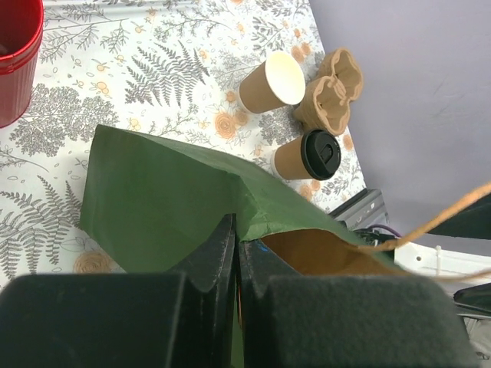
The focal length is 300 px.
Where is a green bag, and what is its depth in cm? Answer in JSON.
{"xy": [159, 193], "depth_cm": 21.1}
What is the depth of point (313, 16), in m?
0.747
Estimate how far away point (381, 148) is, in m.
0.737
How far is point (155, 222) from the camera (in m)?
0.210
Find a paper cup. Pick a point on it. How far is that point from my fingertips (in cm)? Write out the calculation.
Where the fingertips would meet: pixel (236, 223), depth ≈ 14.9 cm
Paper cup: pixel (275, 86), depth ≈ 45.6 cm
Forward = object depth - fingertip depth = 45.6 - 14.9 = 30.7 cm
Right of the fingertips ≈ 5.5 cm
Down from the fingertips ≈ -17.1 cm
Straight-line distance = √(forward² + right² + down²) = √(30.7² + 5.5² + (-17.1)²) = 35.6 cm
